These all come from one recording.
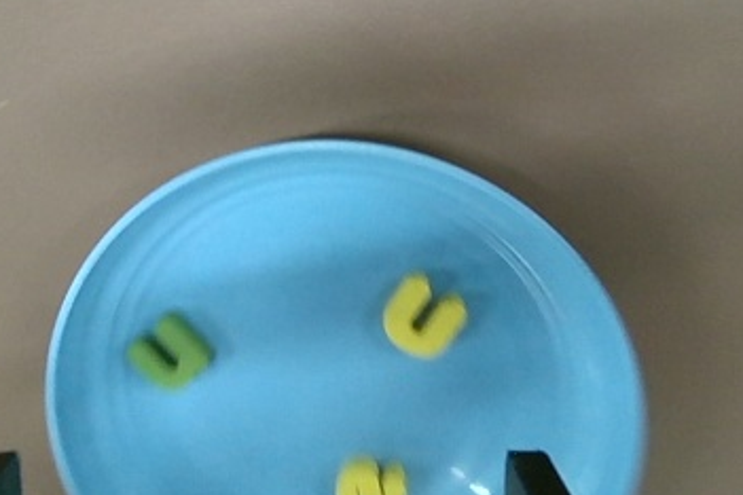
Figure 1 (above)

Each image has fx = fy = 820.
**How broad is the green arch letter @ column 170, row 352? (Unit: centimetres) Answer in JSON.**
{"answer_cm": 2.4}

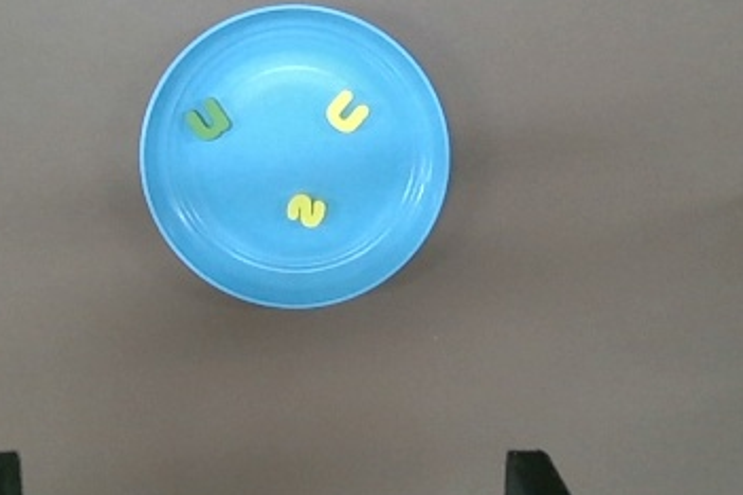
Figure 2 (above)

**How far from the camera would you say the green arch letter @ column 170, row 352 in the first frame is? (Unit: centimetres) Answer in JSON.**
{"answer_cm": 28.9}

